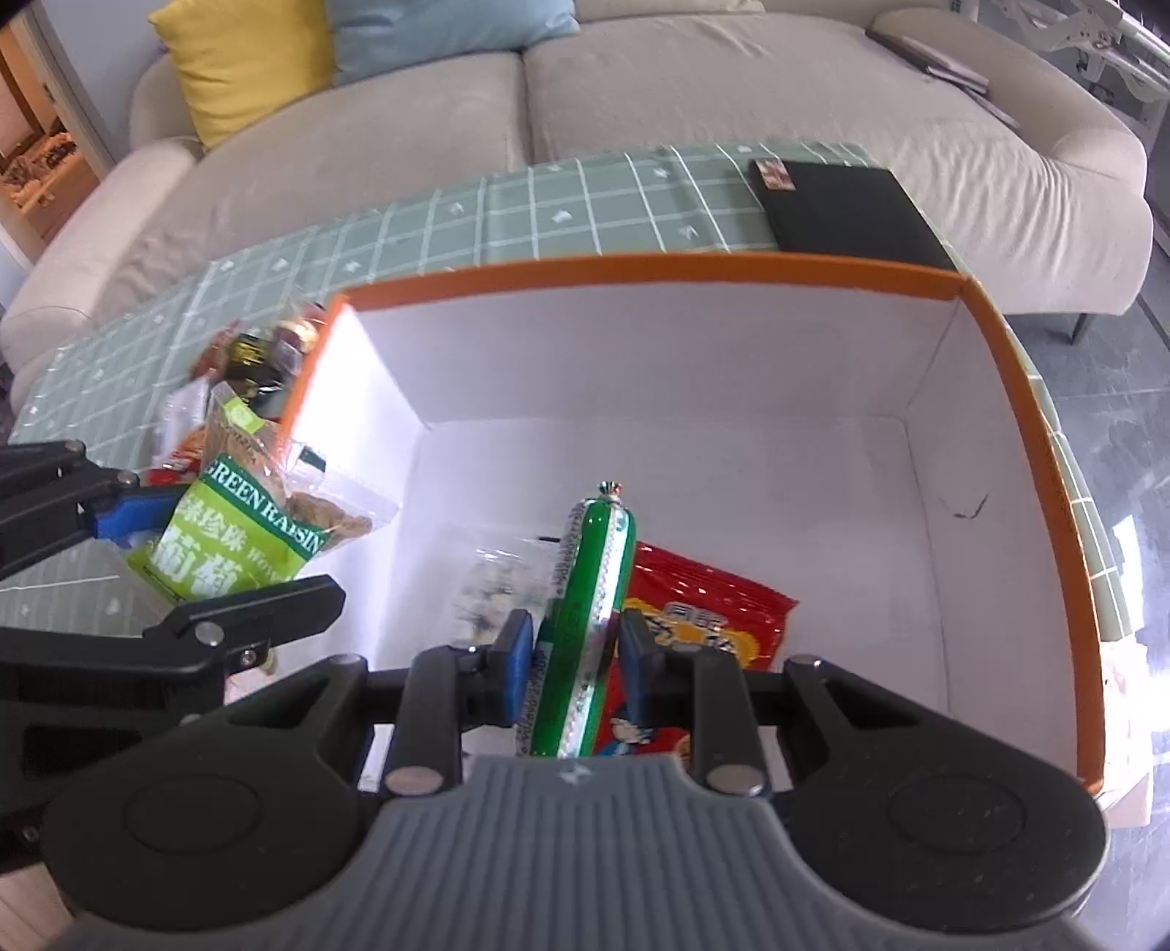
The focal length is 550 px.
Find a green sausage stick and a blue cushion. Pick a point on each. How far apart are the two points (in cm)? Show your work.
Green sausage stick: at (591, 576), depth ≈ 14.1 cm
Blue cushion: at (412, 37), depth ≈ 64.8 cm
Difference across the image ≈ 83.5 cm
Depth difference = 64.8 - 14.1 = 50.7 cm
Total distance = sqrt(difference across the image^2 + depth difference^2) = sqrt(83.5^2 + 50.7^2) = 97.7 cm
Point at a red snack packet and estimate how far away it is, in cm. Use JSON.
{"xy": [696, 602], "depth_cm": 23.5}
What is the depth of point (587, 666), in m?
0.13
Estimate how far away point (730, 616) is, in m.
0.23
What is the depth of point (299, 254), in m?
0.47
